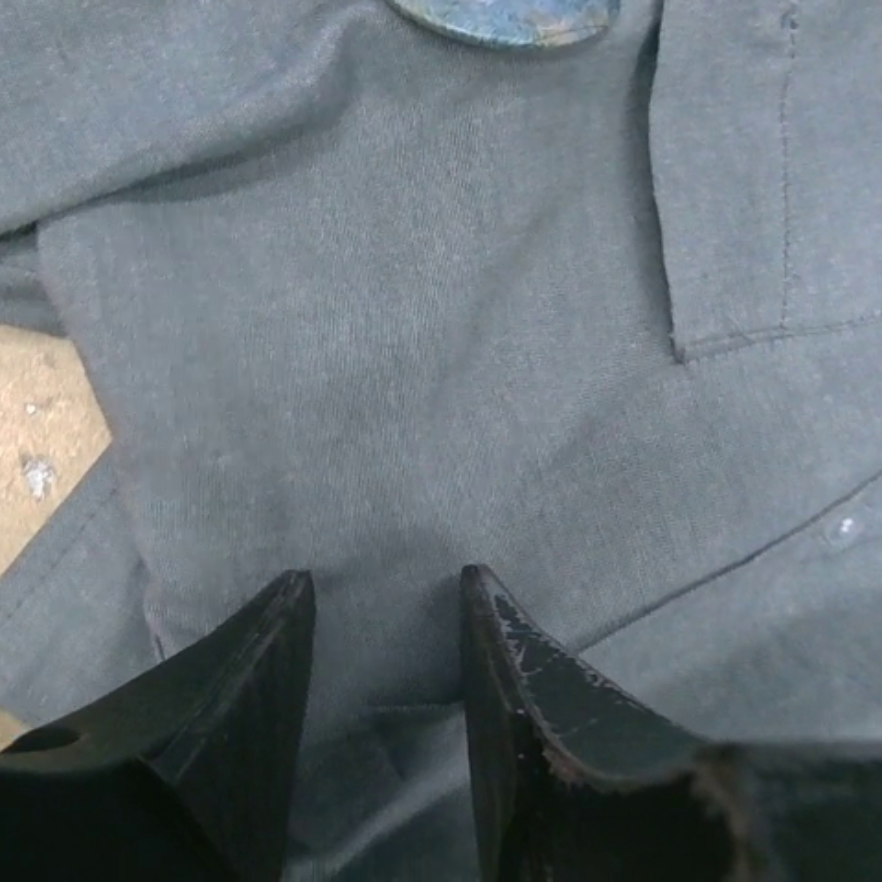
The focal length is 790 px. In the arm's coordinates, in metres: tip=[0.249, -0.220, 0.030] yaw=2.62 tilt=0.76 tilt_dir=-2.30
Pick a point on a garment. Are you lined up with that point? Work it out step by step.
Garment: pixel (678, 316)
Spot straight below the gripper: (386, 581)
Offset right in the picture ≈ 0.060 m
Offset up in the picture ≈ 0.051 m
Picture right, in the arm's axes = (cos(yaw), sin(yaw)) = (cos(2.62), sin(2.62)) = (-0.867, 0.498)
Picture up, in the arm's axes = (-sin(yaw), cos(yaw)) = (-0.498, -0.867)
Move = offset right × picture right + offset up × picture up = 0.060 × (-0.867, 0.498) + 0.051 × (-0.498, -0.867) = (-0.077, -0.014) m
Goal = tip + move = (0.249, -0.220) + (-0.077, -0.014) = (0.172, -0.234) m
Length of the move = √((-0.077)² + (-0.014)²) = 0.078 m
Lined up (within 0.02 m)? 0.078 ≥ 0.02, so no
